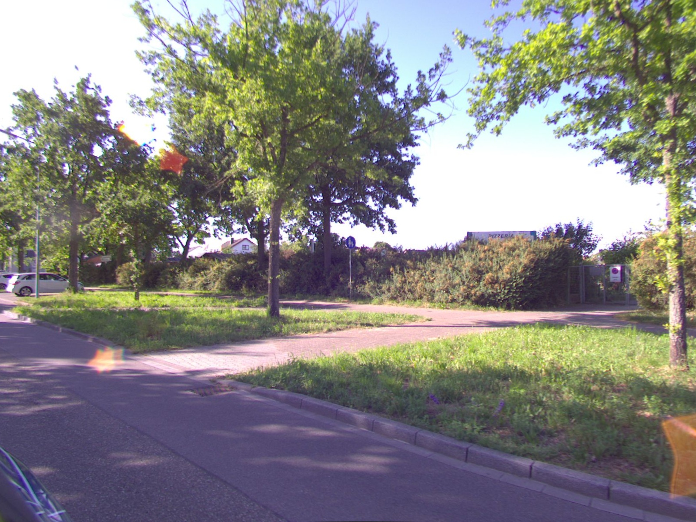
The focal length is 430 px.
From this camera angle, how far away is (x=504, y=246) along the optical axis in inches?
652

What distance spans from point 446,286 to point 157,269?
27859 millimetres

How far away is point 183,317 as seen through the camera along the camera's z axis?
41.4 feet

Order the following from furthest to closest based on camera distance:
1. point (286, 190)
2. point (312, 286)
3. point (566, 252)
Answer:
point (312, 286) > point (566, 252) > point (286, 190)

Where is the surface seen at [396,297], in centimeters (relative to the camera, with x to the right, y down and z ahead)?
(208, 151, 1826)

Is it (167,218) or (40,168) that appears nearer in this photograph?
(167,218)

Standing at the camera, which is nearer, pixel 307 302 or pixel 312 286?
pixel 307 302

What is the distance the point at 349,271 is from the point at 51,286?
75.4 ft

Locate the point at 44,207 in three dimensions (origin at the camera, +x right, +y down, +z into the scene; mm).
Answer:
(-15815, -2707, 23325)

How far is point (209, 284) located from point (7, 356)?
72.0 feet

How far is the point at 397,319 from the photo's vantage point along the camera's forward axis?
13059mm

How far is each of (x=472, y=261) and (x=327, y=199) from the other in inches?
372

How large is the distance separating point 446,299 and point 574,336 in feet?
24.6

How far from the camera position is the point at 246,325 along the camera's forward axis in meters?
11.6

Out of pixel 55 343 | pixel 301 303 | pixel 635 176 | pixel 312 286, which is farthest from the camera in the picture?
pixel 312 286

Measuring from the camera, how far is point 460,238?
61.3ft

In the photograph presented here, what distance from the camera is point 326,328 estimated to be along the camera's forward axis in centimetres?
1108

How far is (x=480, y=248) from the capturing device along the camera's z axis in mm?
17191

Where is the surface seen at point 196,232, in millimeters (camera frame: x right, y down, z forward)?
(-12456, -2316, 36428)

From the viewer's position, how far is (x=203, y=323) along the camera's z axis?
38.6 feet

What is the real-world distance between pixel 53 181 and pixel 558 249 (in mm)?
25060

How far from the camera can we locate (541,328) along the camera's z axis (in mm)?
9939

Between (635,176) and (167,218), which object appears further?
(167,218)
